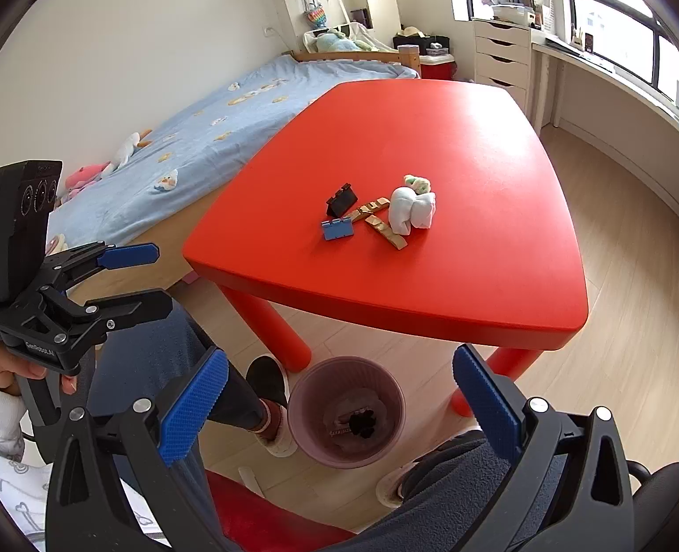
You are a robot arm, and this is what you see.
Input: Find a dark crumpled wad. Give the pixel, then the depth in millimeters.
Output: column 363, row 423, 561 mm
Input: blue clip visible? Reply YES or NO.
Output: YES
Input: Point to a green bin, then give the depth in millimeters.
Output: no green bin in this image
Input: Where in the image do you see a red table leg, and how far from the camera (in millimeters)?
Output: column 281, row 330, 572 mm
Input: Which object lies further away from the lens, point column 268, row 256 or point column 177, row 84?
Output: point column 177, row 84
